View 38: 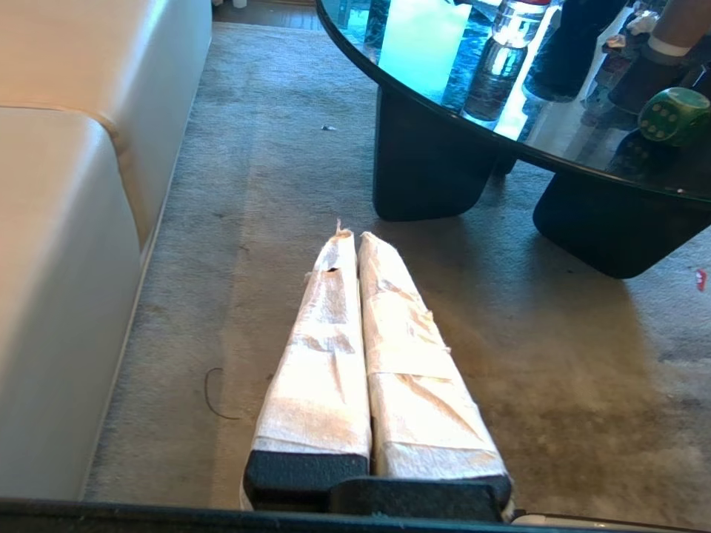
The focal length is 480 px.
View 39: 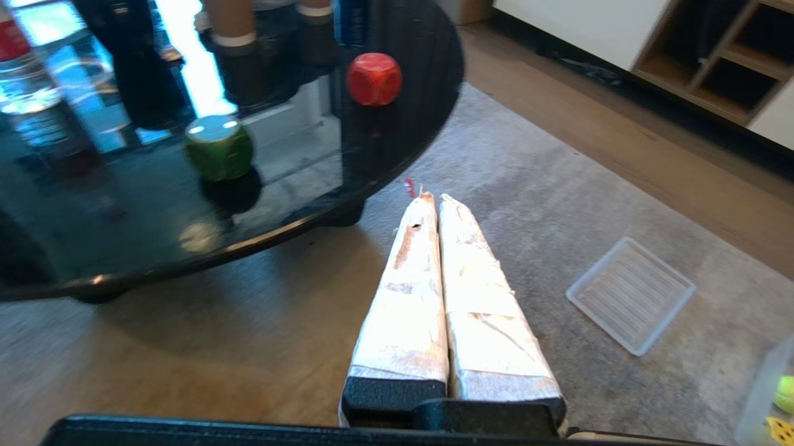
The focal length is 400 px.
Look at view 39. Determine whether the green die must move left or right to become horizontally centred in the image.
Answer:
right
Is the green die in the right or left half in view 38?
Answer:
right
